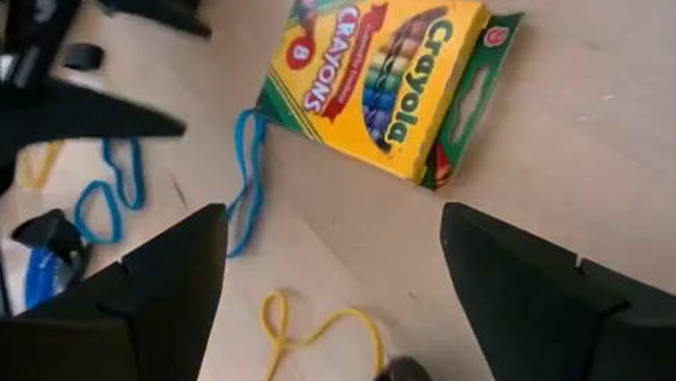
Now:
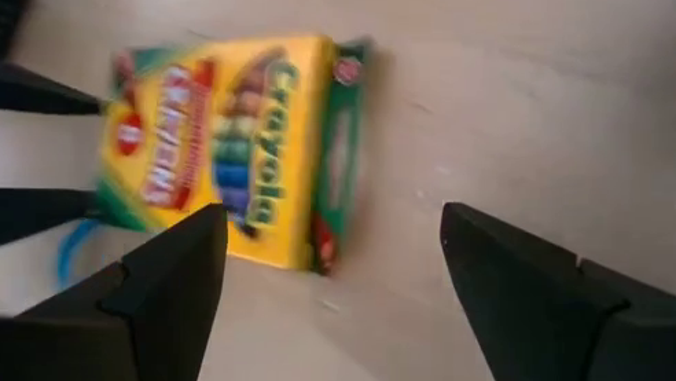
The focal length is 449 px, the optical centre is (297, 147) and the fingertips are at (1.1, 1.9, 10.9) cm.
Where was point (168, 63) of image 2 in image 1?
[347, 4]
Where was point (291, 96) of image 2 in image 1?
[443, 49]
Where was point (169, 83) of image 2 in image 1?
[344, 19]
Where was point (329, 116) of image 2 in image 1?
[467, 69]
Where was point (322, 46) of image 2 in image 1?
[481, 14]
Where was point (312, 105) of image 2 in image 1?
[460, 58]
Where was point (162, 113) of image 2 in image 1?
[332, 42]
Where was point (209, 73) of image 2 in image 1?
[380, 17]
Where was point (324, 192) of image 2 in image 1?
[448, 128]
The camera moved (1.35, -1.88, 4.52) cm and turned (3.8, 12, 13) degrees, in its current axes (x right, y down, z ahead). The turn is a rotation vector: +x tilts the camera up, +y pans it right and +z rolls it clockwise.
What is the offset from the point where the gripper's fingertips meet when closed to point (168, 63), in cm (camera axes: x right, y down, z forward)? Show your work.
Same point in image 1: (347, 4)
Lens distortion: small
With the camera's turn undone = (347, 4) rotated by (-3.8, -12, -13) degrees = (224, 38)
Parallax in x = 224 - 168 = 56 px
Pixels from centre = 224 - 297 = -73 px
Depth = (focal length * move right - pixels from centre * move ahead) / parallax = (449 * 1.35 - (-73) * 4.52) / 56 = (606.15 - (-329.96)) / 56 = 936.11 / 56 = 16.7 cm
Right of the camera = (x - centre x) * depth / focal length = (168 - 297) * 16.7 / 449 = -4.8 cm
Down from the camera = (y - centre y) * depth / focal length = (63 - 147) * 16.7 / 449 = -3.1 cm
Offset = (right, down, depth) - fingertips = (-4.8, -3.1, 16.7) - (1.1, 1.9, 10.9) = (-5.9, -5.0, 5.8) cm
Would the fingertips close on that exact spot? no
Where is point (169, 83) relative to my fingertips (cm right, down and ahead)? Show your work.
Same point in image 1: (344, 19)
Lens distortion: small
With the camera's turn undone = (344, 19) rotated by (-3.8, -12, -13) degrees = (224, 53)
Parallax in x = 224 - 169 = 55 px
Pixels from centre = 224 - 297 = -73 px
Depth = (focal length * move right - pixels from centre * move ahead) / parallax = (449 * 1.35 - (-73) * 4.52) / 55 = (606.15 - (-329.96)) / 55 = 936.11 / 55 = 17.0 cm
Right of the camera = (x - centre x) * depth / focal length = (169 - 297) * 17.0 / 449 = -4.8 cm
Down from the camera = (y - centre y) * depth / focal length = (83 - 147) * 17.0 / 449 = -2.4 cm
Offset = (right, down, depth) - fingertips = (-4.8, -2.4, 17.0) - (1.1, 1.9, 10.9) = (-5.9, -4.3, 6.1) cm
Would the fingertips close on that exact spot? no
